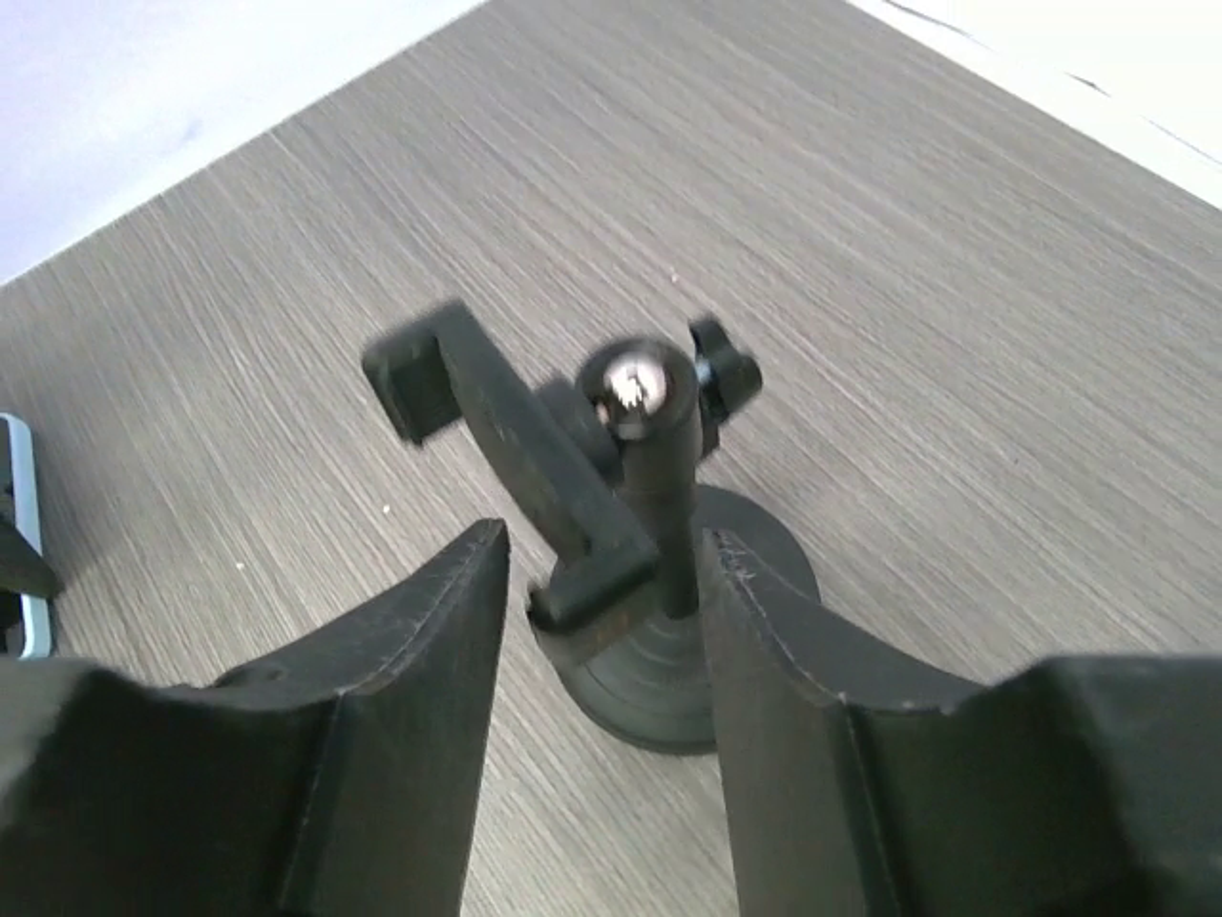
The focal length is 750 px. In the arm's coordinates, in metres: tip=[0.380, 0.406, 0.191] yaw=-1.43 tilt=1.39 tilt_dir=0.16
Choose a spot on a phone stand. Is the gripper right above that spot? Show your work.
Phone stand: pixel (659, 476)
Going straight down, the gripper lands at: (599, 547)
Error right in the picture ≈ 0.013 m
Error up in the picture ≈ 0.018 m
Picture right, in the arm's axes = (cos(yaw), sin(yaw)) = (cos(-1.43), sin(-1.43)) = (0.140, -0.990)
Picture up, in the arm's axes = (-sin(yaw), cos(yaw)) = (0.990, 0.140)
Move = error right * picture right + error up * picture up = 0.013 * (0.140, -0.990) + 0.018 * (0.990, 0.140) = (0.020, -0.010) m
Goal = tip + move = (0.380, 0.406) + (0.020, -0.010) = (0.400, 0.396) m
Distance to move = sqrt(0.020^2 + (-0.010)^2) = 0.022 m
Lined up (within 0.02 m)? 0.022 >= 0.02, so no
